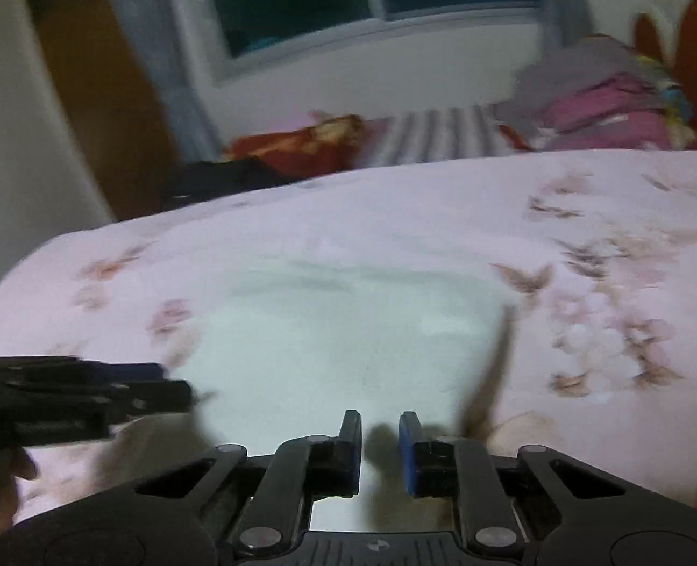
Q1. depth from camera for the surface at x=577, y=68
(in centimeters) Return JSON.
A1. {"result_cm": 106.2}

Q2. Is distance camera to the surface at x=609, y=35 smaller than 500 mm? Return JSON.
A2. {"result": false}

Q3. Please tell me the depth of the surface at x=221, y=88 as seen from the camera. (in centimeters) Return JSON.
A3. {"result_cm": 183.1}

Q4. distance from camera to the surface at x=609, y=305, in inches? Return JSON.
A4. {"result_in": 9.2}

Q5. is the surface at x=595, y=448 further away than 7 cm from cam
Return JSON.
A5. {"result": true}

